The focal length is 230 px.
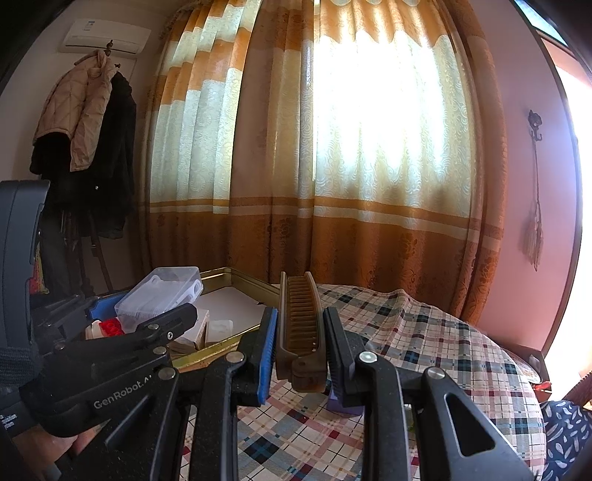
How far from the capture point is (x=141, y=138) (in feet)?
3.852

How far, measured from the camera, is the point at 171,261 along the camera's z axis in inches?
48.73

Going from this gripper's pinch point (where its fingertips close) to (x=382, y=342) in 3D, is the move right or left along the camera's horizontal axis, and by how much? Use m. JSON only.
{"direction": "right", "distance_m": 0.121}

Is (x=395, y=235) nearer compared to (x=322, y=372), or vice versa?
(x=322, y=372)

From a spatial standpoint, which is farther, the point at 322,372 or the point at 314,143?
the point at 314,143

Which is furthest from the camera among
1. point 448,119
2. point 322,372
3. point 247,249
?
point 247,249

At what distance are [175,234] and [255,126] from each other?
2.598 ft

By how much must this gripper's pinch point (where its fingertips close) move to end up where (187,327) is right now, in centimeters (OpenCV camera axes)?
(-7.6, 1.2, 0.5)

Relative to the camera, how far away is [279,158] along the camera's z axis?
78.3 centimetres

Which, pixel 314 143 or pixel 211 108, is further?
pixel 211 108

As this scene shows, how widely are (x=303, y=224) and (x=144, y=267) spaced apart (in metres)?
1.290

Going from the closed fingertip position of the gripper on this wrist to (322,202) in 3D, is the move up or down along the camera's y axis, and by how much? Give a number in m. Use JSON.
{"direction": "up", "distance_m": 0.207}

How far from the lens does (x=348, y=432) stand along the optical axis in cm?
15.8

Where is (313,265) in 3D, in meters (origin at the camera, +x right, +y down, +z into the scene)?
(0.050, 0.037, 0.779)

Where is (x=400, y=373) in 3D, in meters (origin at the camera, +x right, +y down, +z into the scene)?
(0.037, 0.043, 0.068)

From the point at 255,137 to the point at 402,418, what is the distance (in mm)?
851

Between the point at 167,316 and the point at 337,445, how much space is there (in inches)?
6.85

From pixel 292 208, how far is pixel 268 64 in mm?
616

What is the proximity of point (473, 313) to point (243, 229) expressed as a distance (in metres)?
0.812

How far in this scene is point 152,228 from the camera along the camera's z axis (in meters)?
1.238

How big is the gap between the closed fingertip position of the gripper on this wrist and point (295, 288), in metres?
0.021

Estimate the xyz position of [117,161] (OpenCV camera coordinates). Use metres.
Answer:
(-0.957, -0.495, 0.842)

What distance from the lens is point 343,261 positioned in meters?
0.751

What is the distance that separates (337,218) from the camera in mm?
729

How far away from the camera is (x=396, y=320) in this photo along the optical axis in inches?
13.56

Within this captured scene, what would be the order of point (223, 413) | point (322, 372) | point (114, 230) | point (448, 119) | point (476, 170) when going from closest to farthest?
1. point (223, 413)
2. point (322, 372)
3. point (476, 170)
4. point (448, 119)
5. point (114, 230)

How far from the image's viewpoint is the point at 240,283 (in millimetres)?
413
